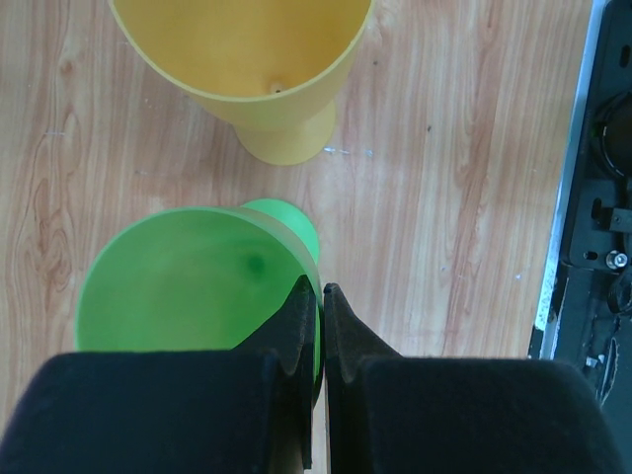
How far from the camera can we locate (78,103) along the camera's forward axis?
273 millimetres

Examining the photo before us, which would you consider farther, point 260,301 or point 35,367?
point 35,367

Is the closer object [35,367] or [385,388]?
[385,388]

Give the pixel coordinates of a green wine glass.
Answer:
(188,286)

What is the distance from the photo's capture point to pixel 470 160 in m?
0.286

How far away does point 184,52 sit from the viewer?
0.516ft

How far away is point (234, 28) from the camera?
0.611 feet

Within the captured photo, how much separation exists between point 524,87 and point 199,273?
26.7 cm

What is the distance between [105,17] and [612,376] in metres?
0.465

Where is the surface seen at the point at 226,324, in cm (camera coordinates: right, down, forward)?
(-4.3, 3.8, 17.4)

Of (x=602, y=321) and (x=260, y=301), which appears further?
(x=602, y=321)

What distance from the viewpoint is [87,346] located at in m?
0.124

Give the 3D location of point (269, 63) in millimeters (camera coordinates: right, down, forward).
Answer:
(-30, -99, 216)

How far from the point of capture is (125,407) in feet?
0.104

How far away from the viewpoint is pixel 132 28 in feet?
0.386

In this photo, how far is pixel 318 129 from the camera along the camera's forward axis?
0.279m

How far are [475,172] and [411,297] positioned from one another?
105 mm

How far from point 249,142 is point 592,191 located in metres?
0.254
